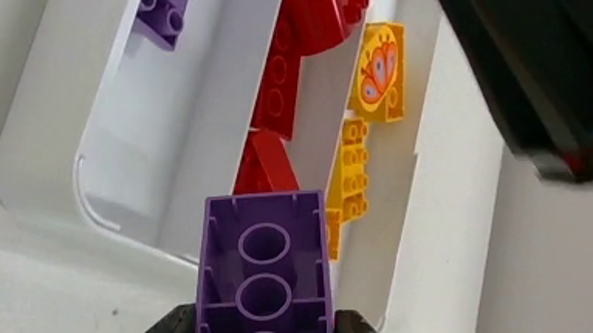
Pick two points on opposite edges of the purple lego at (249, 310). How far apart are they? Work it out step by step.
True span ≈ 3.1 cm
Opposite edges: (197, 313), (330, 307)
Apparent span = sqrt((330 - 197)^2 + (313 - 307)^2) = 133 px
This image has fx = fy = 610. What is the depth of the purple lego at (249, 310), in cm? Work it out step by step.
Distance = focal length * true span / apparent span = 610 * 3.1 / 133 = 14.2 cm
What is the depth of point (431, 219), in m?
0.59
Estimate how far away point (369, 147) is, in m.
0.43
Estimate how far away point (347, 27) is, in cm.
30.6
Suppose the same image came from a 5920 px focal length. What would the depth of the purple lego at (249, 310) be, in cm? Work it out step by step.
Distance = focal length * true span / apparent span = 5920 * 3.1 / 133 = 138.0 cm
